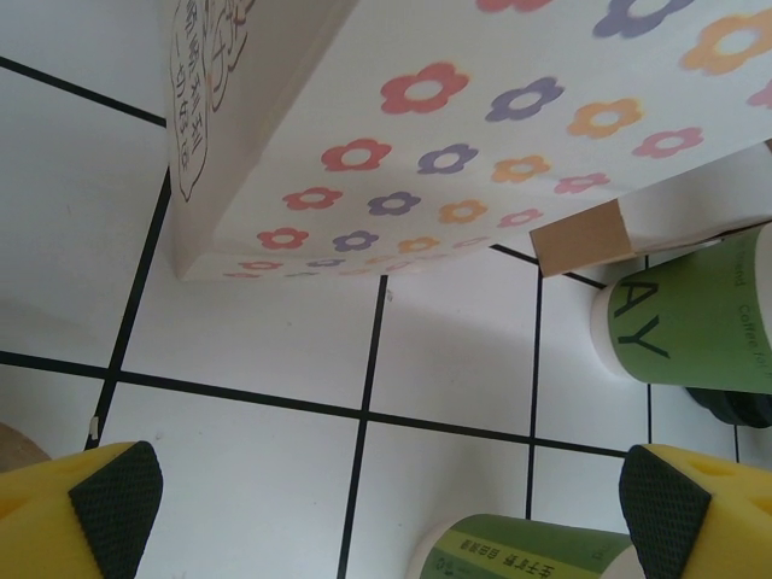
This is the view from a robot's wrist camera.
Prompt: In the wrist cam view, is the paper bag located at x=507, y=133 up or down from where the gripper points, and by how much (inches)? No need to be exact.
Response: Up by 2 inches

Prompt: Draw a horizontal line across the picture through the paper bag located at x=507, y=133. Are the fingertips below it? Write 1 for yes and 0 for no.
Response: 1

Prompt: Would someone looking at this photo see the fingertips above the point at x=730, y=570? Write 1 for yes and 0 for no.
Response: 1

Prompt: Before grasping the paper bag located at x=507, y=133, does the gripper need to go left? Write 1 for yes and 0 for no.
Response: 0

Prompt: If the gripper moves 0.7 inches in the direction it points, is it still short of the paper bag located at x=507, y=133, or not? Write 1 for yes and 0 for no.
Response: 1

